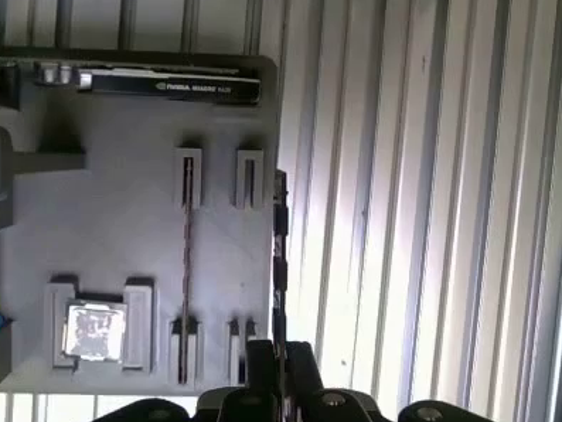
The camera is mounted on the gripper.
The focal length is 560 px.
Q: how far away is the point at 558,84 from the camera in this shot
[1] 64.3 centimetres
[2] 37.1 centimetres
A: 2
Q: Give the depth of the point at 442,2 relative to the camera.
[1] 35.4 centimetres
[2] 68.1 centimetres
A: 1
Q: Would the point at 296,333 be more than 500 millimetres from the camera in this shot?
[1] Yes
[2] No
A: 2
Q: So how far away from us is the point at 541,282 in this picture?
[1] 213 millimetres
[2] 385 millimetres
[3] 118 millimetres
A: 2
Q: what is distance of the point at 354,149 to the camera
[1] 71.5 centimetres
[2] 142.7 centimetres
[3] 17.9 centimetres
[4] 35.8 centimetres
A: 4
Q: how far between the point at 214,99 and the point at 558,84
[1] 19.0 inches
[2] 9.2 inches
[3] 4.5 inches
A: 2
